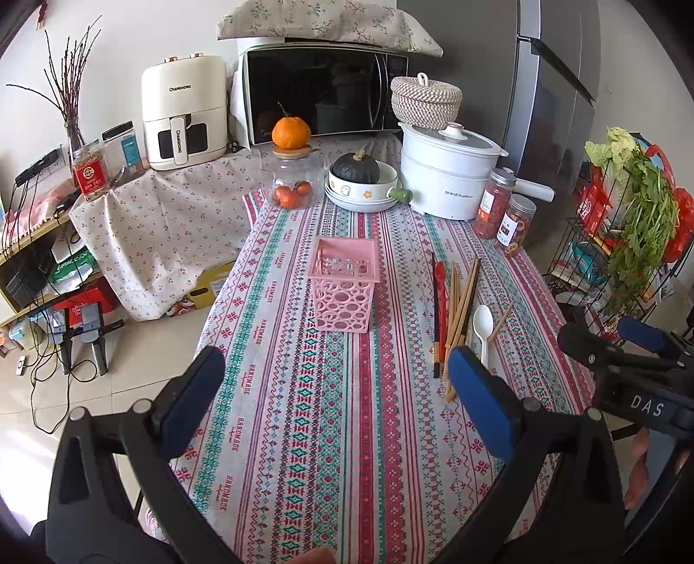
estimated width of the pink perforated utensil basket - 68 millimeters
real length of the pink perforated utensil basket - 118 millimeters
nearer to lens (the squash seen at (352, 167) / the white plastic spoon) - the white plastic spoon
the pink perforated utensil basket distance from lens - 353 millimeters
